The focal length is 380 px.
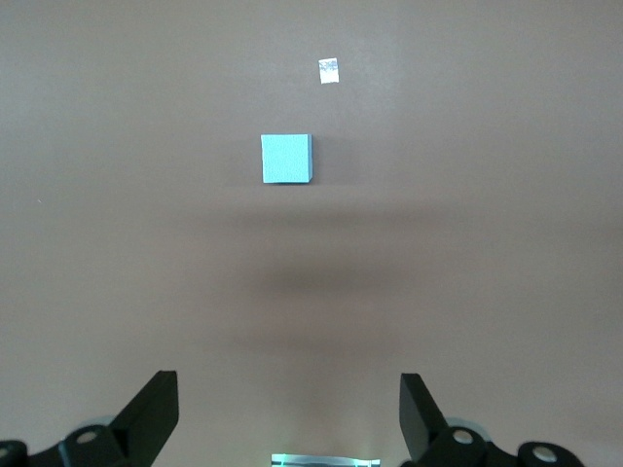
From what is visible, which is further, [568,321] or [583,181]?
[568,321]

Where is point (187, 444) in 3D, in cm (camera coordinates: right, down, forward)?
(-23.3, 37.9, 68.6)

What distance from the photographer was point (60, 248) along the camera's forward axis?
1.959 feet

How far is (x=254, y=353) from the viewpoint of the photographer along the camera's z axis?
0.626 m

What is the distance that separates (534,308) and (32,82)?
31.91 inches

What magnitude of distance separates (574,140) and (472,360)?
35.8cm

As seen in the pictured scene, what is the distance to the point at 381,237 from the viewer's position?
56.1 cm

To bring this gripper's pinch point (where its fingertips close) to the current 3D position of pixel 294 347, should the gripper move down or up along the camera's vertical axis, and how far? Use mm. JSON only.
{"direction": "down", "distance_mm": 118}

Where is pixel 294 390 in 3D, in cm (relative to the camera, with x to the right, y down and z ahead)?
(-3.4, 26.0, 64.0)

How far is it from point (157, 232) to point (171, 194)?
6.6 centimetres

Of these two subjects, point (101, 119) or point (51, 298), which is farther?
point (51, 298)

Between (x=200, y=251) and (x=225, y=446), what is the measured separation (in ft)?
1.219

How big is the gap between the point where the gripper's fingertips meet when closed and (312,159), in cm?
41.1

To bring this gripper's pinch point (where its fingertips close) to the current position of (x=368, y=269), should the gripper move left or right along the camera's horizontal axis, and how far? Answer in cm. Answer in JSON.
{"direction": "right", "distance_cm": 9.2}

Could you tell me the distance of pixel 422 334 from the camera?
59.7 cm

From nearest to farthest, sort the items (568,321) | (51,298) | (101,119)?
(101,119) < (568,321) < (51,298)

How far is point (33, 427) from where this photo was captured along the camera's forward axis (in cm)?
69.8

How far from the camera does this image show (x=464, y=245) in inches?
21.87

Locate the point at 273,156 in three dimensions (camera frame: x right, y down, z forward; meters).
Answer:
(-0.053, -0.104, 0.482)

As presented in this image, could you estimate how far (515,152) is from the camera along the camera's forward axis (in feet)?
1.694

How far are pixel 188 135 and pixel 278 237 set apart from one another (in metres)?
0.196

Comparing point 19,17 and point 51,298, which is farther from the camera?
point 51,298

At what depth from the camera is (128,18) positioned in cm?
50.2

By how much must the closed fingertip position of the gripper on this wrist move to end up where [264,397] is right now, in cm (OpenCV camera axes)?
(-7.6, 21.3, 48.3)

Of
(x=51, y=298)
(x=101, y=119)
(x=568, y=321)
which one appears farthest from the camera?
(x=51, y=298)

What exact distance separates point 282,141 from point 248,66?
0.125 metres

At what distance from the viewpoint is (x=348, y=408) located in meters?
0.643
